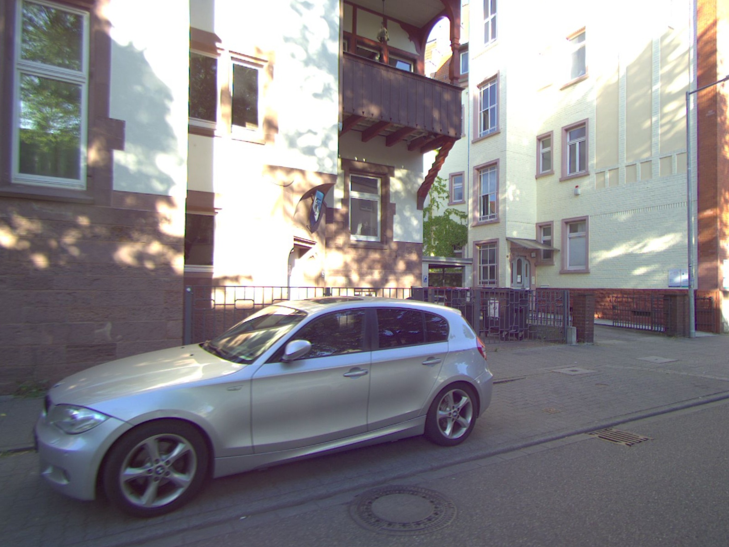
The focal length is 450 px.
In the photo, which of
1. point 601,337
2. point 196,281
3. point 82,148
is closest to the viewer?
point 82,148

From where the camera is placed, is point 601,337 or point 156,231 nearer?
point 156,231

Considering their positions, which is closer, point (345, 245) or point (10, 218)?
point (10, 218)

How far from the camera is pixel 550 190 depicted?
2022cm

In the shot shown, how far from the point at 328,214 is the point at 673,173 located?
12.7 m

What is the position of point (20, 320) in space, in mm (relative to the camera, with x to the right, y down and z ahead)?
(-4307, 561, 5798)

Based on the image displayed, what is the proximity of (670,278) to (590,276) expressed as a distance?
315cm

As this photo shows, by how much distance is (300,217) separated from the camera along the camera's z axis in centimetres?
982

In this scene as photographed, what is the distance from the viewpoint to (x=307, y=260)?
1065 centimetres

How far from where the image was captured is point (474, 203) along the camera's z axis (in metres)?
21.9

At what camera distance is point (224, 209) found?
862 cm

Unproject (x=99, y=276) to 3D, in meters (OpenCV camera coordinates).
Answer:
(-3.57, 0.04, 6.19)

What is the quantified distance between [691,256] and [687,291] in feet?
9.18

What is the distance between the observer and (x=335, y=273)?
11.7 meters

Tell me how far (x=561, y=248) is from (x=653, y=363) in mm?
12204

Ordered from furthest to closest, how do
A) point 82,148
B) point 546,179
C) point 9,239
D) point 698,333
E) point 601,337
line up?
1. point 546,179
2. point 698,333
3. point 601,337
4. point 82,148
5. point 9,239

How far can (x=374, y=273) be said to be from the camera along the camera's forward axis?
12.3m

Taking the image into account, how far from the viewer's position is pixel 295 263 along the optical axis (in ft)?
34.5

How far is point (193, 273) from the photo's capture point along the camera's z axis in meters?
8.41

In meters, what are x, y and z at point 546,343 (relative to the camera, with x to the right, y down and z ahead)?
(4.13, 1.52, 10.05)

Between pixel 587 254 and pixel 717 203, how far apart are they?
478cm

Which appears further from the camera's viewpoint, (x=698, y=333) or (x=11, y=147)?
(x=698, y=333)

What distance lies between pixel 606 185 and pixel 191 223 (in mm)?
15655
